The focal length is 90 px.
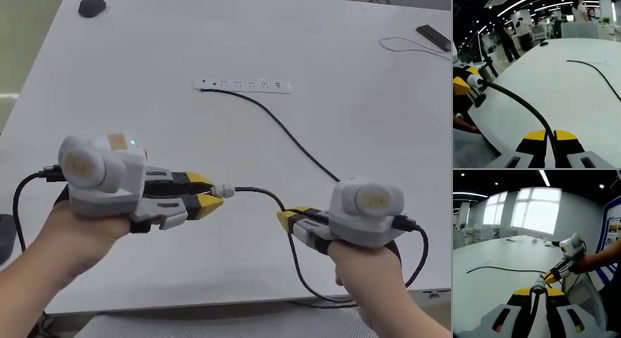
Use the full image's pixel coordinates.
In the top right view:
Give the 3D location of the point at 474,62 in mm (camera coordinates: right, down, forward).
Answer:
(-568, -195, 661)

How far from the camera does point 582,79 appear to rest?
0.37 m

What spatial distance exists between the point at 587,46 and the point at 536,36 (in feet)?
8.11

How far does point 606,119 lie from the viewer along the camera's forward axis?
198 millimetres

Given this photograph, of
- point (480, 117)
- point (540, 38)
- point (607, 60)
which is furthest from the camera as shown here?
point (540, 38)

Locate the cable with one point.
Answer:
[521,102]

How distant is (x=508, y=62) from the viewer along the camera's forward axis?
318.4cm

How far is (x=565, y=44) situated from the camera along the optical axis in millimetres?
807

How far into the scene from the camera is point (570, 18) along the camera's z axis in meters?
2.57

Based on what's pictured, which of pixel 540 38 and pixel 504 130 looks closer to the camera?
pixel 504 130

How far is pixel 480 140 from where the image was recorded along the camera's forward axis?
25.3 cm

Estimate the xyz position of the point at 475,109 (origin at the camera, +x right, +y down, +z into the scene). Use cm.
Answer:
(-36.3, 14.6, 42.9)

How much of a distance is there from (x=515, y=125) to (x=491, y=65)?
621 millimetres

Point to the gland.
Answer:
(474, 81)

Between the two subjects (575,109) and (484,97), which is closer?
(575,109)

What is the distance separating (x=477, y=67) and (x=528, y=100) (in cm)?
50.4

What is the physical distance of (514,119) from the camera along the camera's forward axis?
312 millimetres

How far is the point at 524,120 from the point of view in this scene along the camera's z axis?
299 millimetres

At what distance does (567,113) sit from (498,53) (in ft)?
17.39
